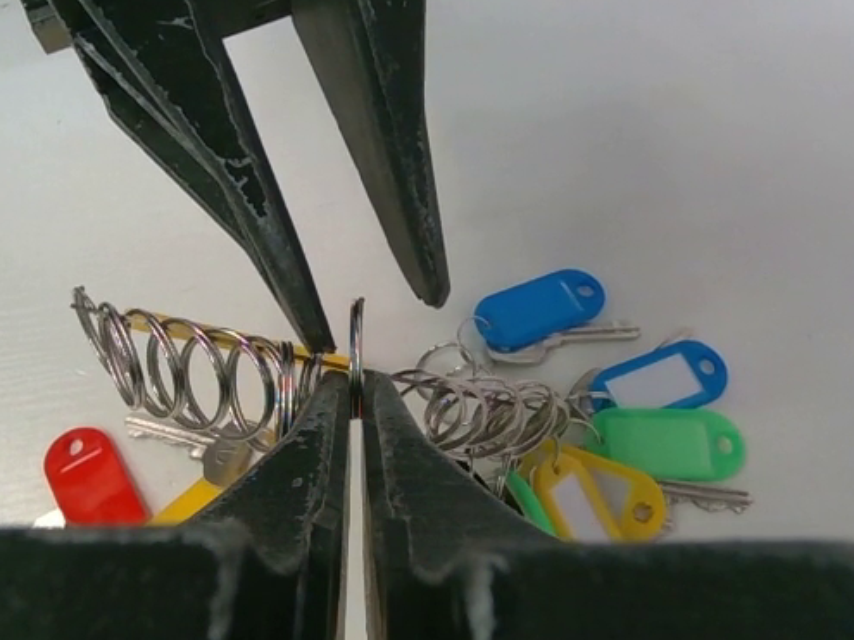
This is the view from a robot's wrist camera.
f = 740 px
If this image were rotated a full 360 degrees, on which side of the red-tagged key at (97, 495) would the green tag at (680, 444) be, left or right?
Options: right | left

right

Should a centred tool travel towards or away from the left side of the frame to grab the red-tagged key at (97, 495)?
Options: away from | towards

towards

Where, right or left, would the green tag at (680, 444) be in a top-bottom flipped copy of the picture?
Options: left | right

right

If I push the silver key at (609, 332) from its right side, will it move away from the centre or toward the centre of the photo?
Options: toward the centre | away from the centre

toward the centre

